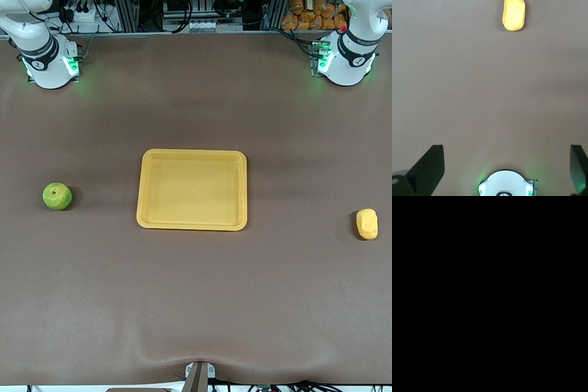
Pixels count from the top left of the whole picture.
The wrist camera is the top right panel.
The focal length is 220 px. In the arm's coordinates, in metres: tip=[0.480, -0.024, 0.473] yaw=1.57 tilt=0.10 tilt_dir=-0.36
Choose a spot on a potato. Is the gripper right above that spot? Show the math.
Potato: at (514, 12)
Going straight down, the gripper lands at: (523, 70)
Offset right in the image: about -0.018 m
Offset up in the image: about 0.156 m
Image right, in the arm's axes = (cos(yaw), sin(yaw)) = (cos(1.57), sin(1.57)) = (0.001, 1.000)
Image up, in the arm's axes = (-sin(yaw), cos(yaw)) = (-1.000, 0.001)
Move = offset right * image right + offset up * image up = -0.018 * (0.001, 1.000) + 0.156 * (-1.000, 0.001) = (-0.156, -0.018) m
Target = tip + move = (0.480, -0.024) + (-0.156, -0.018) = (0.324, -0.042) m
Distance to move = sqrt((-0.156)^2 + (-0.018)^2) = 0.157 m
Lined up (within 0.02 m)? 0.157 >= 0.02, so no
